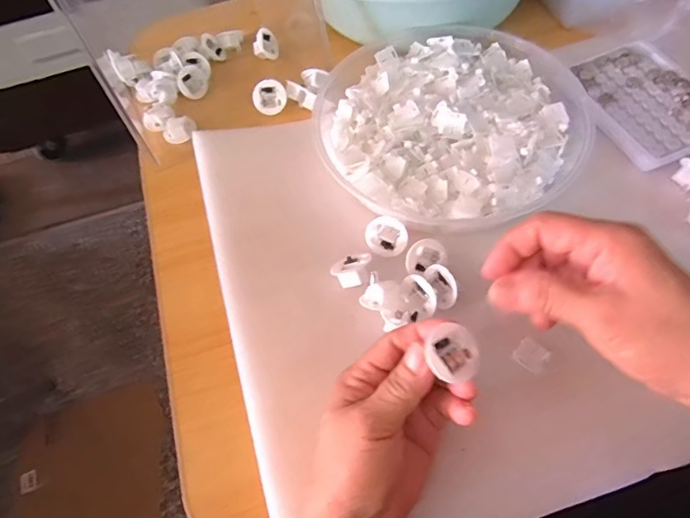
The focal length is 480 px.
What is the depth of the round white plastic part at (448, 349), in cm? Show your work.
Edges: (451, 322), (451, 384)
Physical span ≈ 3.6 cm
Span in the image = 384 − 322 = 62 px
Distance = focal length × physical span ÷ span in the image = 480 × 3.6 ÷ 62 = 27.9 cm
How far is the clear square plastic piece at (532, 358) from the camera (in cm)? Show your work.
Edges: (518, 345), (548, 367)
Physical span ≈ 2.6 cm
Span in the image = √((548 − 518)² + (367 − 345)²) = 37 px
Distance = focal length × physical span ÷ span in the image = 480 × 2.6 ÷ 37 = 33.7 cm
